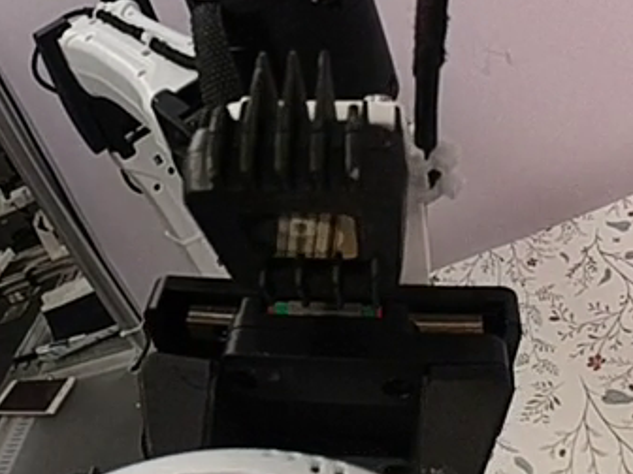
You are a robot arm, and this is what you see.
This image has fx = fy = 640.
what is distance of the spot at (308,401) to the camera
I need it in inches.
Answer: 6.5 inches or so.
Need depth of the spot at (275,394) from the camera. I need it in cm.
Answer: Close to 16.5 centimetres.
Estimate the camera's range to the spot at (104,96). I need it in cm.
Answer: Close to 43.4 centimetres.
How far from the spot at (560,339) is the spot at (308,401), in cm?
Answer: Best guess: 50.7 centimetres.
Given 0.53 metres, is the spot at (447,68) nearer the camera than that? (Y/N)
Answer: N
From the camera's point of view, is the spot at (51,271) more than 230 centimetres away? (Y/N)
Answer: N
